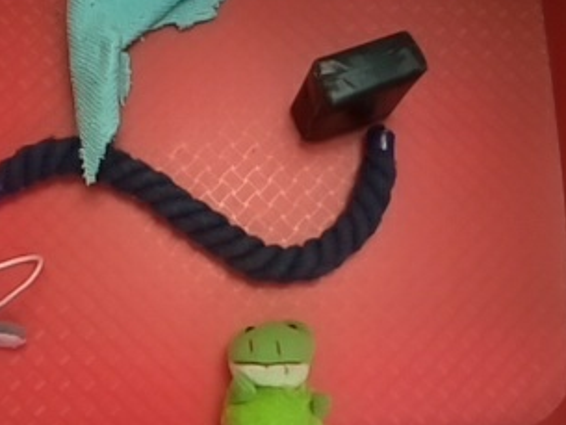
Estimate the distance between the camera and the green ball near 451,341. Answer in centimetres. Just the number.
Not in frame.
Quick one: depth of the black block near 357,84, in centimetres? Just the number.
28.9
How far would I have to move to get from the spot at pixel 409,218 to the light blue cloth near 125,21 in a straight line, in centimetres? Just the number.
17.2
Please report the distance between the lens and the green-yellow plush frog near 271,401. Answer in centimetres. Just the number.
25.4
